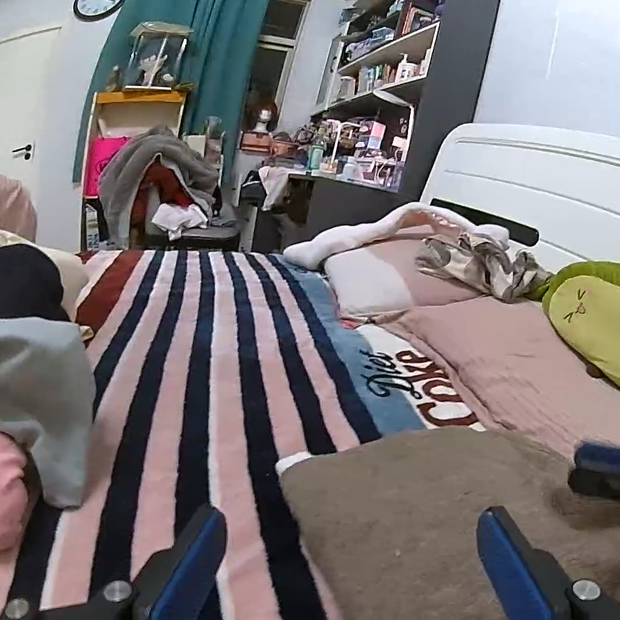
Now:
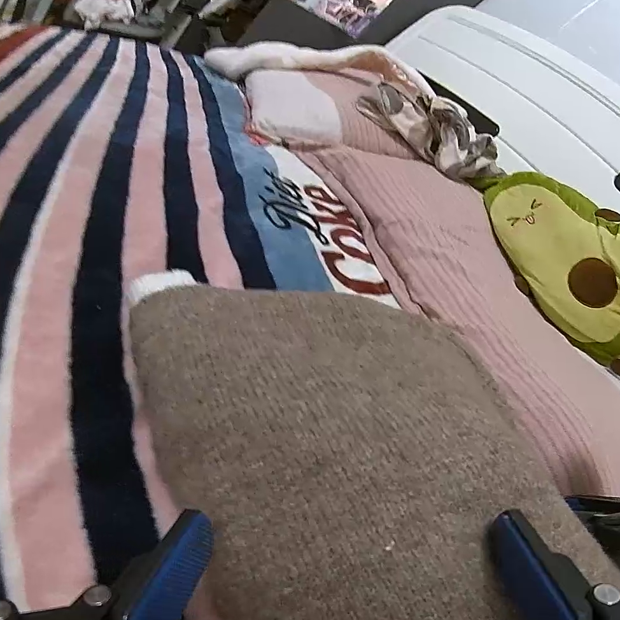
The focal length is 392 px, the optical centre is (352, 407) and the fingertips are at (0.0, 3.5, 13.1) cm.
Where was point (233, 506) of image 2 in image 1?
[347, 569]
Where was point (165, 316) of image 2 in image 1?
[298, 476]
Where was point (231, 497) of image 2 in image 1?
[346, 565]
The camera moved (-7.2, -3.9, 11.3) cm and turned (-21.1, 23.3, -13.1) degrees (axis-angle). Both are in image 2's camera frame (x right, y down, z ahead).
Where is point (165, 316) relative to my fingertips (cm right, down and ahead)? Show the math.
Same point in image 1: (298, 476)
Lens distortion: too large to triangulate
Depth ≈ 16.2 cm
Right of the camera ≈ -8.6 cm
Down from the camera ≈ -4.2 cm
From the fingertips = (right, down, depth) - fingertips = (-8.6, -4.2, 16.2) - (0.0, 3.5, 13.1) = (-8.6, -7.7, 3.1) cm
Between the fingers? no
